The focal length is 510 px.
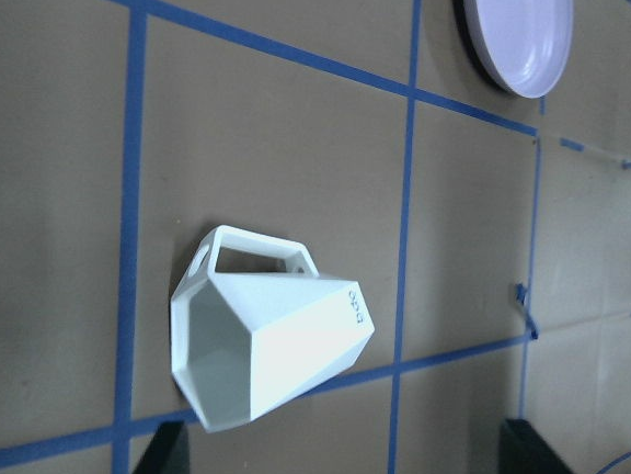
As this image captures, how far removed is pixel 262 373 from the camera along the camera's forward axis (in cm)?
25.0

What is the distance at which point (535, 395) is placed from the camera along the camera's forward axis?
62.5cm

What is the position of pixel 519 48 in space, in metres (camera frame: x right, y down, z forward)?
(0.217, -0.200, 0.542)

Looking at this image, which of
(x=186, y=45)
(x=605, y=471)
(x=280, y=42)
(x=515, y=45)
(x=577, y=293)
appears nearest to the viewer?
(x=186, y=45)

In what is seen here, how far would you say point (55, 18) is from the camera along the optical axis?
0.813 feet

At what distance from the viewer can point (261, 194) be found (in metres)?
0.335

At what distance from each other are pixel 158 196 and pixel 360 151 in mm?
172

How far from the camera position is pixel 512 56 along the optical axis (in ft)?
1.745

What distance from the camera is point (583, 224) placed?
27.37 inches

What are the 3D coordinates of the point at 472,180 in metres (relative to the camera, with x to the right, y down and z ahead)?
(0.156, -0.056, 0.505)

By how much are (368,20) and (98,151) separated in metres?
0.237

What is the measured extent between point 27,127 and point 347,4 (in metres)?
0.244

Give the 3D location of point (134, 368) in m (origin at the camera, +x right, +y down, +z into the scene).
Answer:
(-0.102, 0.074, 0.283)

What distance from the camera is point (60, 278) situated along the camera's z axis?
255mm

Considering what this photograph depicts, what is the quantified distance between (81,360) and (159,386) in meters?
0.049

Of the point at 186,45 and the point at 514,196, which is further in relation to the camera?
the point at 514,196

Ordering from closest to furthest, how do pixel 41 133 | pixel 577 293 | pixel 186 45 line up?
pixel 41 133
pixel 186 45
pixel 577 293

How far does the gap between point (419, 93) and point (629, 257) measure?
1.956 ft

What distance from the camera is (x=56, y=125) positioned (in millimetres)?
250

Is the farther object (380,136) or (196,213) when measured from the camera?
(380,136)

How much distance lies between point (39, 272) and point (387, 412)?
0.995 feet

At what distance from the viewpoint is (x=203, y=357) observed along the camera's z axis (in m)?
0.279

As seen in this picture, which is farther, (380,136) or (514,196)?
(514,196)
